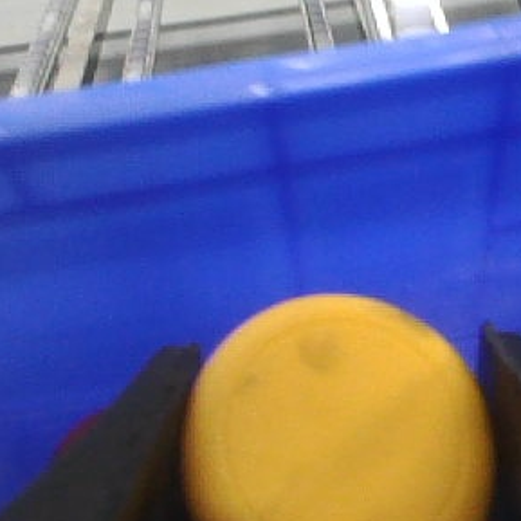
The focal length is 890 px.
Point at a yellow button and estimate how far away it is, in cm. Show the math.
Location: (338, 440)
Opposite edges: (184, 456), (491, 456)
Size in the image = 491 - 184 = 307 px
True size: about 3.5 cm
Distance = focal length * true size / size in the image = 890 * 3.5 / 307 = 10.1 cm
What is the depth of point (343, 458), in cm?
10.0
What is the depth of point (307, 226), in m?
0.275
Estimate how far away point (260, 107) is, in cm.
23.2
